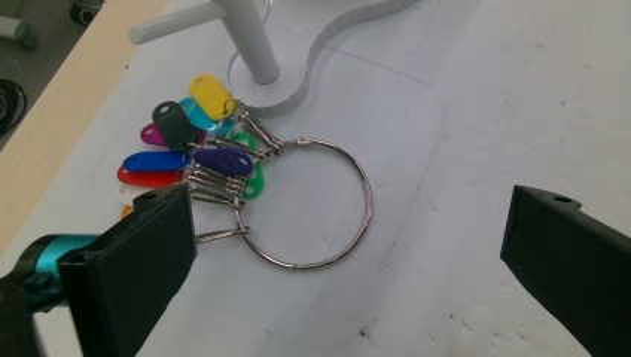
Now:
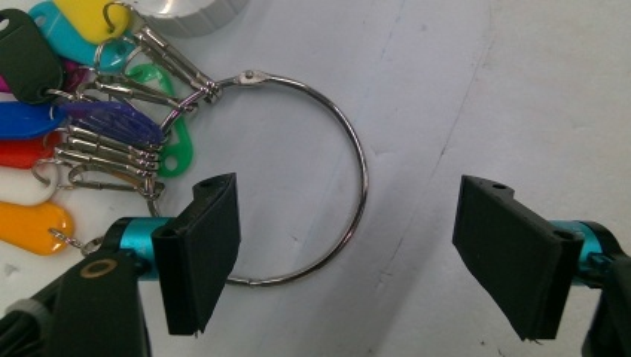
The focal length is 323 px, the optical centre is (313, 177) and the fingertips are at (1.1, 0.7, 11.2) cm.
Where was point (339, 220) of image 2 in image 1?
[354, 228]
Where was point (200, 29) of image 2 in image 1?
[274, 113]
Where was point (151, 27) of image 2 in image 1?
[249, 111]
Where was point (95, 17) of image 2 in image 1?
[217, 106]
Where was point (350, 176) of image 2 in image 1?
[361, 200]
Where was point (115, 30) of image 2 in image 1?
[227, 113]
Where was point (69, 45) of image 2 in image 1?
[199, 120]
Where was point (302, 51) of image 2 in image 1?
[334, 127]
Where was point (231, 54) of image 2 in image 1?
[292, 127]
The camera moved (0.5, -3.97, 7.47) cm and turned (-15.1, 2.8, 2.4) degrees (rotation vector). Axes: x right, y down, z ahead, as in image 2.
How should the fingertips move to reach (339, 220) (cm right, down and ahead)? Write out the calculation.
In image 1: (354, 228)
Lens distortion: small
With the camera's turn undone = (354, 228) rotated by (15.1, -2.8, -2.4) degrees = (338, 141)
Parallax in y = 141 - 220 = -79 px
Pixels from centre = 141 - 177 = -36 px
Depth = (focal length · move down - pixels from centre · move ahead) / parallax = (323 · (-3.97) - (-36) · 7.47) / (-79) = (-1282.31 - (-268.92)) / (-79) = -1013.39 / (-79) = 12.8 cm
Right of the camera = (x - centre x) · depth / focal length = (339 - 313) · 12.8 / 323 = 1.0 cm
Down from the camera = (y - centre y) · depth / focal length = (220 - 177) · 12.8 / 323 = 1.7 cm
Offset = (right, down, depth) - fingertips = (1.0, 1.7, 12.8) - (1.1, 0.7, 11.2) = (-0.1, 1.0, 1.6) cm
Between the fingers? maybe
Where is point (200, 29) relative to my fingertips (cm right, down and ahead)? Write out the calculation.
In image 1: (274, 113)
Lens distortion: small
With the camera's turn undone = (274, 113) rotated by (15.1, -2.8, -2.4) degrees = (249, 19)
Parallax in x = 249 - 200 = 49 px
Pixels from centre = 249 - 313 = -64 px
Depth = (focal length · move right - pixels from centre · move ahead) / parallax = (323 · 0.5 - (-64) · 7.47) / 49 = (161.5 - (-478.08)) / 49 = 639.58 / 49 = 13.1 cm
Right of the camera ≈ -4.7 cm
Down from the camera ≈ -6.1 cm
Offset = (right, down, depth) - fingertips = (-4.7, -6.1, 13.1) - (1.1, 0.7, 11.2) = (-5.8, -6.8, 1.9) cm
Between the fingers? no
